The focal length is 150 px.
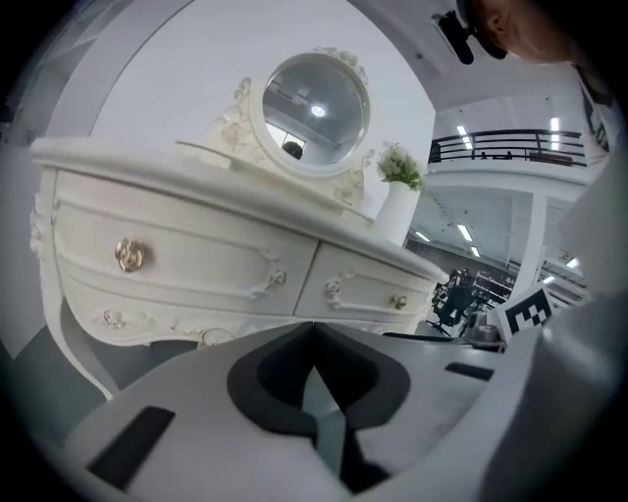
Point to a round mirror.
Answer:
(309, 108)

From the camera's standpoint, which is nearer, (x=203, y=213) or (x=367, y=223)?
(x=203, y=213)

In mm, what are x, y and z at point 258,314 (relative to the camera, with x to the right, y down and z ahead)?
(-69, 84, 187)

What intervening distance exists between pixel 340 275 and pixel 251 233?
0.143 metres

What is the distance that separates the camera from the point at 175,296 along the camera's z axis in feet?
0.441

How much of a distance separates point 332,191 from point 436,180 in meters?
2.654

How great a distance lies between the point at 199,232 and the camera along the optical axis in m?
0.132

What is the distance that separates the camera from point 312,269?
20.2cm

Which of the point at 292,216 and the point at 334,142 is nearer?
the point at 292,216

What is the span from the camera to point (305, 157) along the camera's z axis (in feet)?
1.657

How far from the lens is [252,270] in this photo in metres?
0.168

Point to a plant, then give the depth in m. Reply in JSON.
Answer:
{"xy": [397, 201], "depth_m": 0.464}

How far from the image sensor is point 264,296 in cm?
18.4

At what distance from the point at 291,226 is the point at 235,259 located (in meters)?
0.074

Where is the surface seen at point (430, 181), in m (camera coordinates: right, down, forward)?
(2.097, -1.228, 2.029)

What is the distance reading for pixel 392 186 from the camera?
473 mm

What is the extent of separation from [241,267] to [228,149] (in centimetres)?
46.7

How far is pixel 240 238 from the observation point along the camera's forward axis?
0.500 feet

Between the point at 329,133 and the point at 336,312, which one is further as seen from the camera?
the point at 329,133
